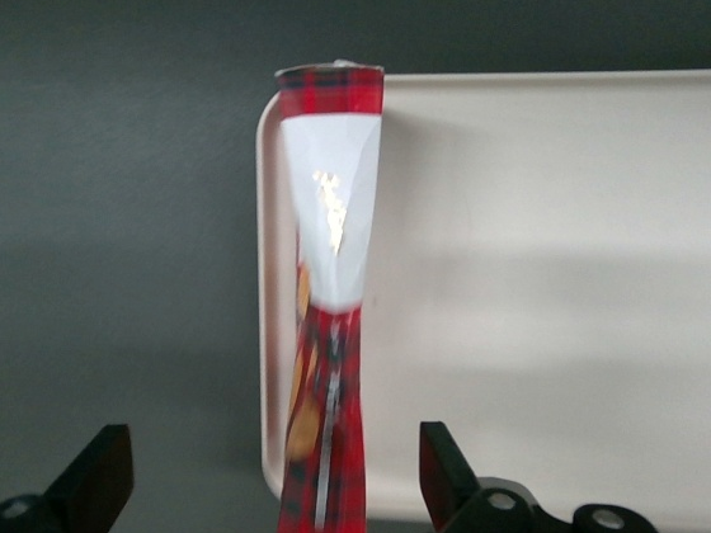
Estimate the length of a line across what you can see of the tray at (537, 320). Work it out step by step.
True size ≈ 25.6 cm
Edge pixels: (536, 75), (536, 495)
Apparent size = 495 - 75 = 420 px
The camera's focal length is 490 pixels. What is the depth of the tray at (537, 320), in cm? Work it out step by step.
Distance from the camera = focal length × true size / apparent size = 490 × 25.6 / 420 = 29.9 cm
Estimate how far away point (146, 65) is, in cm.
29.8
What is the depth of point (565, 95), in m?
0.276
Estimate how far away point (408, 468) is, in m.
0.318
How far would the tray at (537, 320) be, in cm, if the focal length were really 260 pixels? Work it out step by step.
Distance from the camera = focal length × true size / apparent size = 260 × 25.6 / 420 = 15.8 cm
